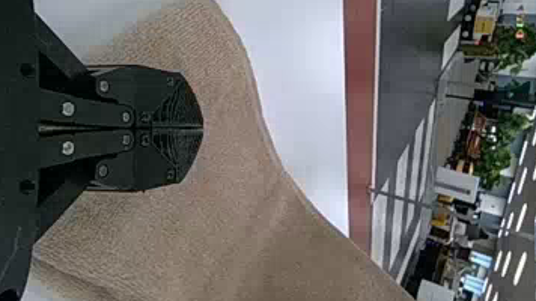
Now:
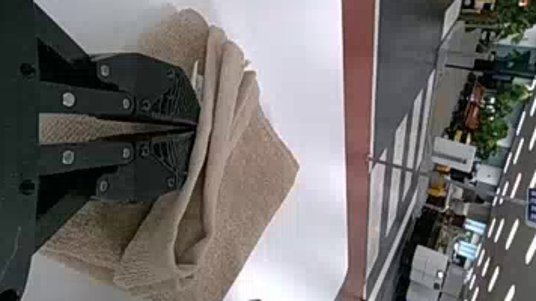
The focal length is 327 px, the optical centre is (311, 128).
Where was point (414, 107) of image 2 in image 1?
[416, 137]
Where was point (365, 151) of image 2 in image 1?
[366, 181]
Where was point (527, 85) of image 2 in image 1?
[528, 114]
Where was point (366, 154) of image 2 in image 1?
[368, 185]
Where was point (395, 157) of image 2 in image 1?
[397, 187]
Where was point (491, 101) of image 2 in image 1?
[492, 130]
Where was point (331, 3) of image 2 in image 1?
[333, 40]
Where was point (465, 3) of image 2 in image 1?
[464, 35]
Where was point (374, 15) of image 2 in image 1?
[374, 47]
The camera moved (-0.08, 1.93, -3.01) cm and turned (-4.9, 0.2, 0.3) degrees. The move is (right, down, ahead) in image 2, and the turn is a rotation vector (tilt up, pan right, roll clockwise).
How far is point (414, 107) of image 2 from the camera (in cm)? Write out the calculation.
Same point in image 1: (416, 137)
Lens distortion: small
With the camera's turn undone = (416, 137) rotated by (4.9, -0.2, -0.3) degrees = (415, 108)
Shift in x = 415 - 414 = 1 px, too small to triangulate
Estimated depth ≈ 543.8 cm
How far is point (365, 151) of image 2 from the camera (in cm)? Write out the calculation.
Same point in image 1: (366, 181)
Lens distortion: small
With the camera's turn undone = (366, 181) rotated by (4.9, -0.2, -0.3) degrees = (364, 152)
Shift in x = 364 - 365 = -1 px, too small to triangulate
Estimated depth ≈ 359.5 cm
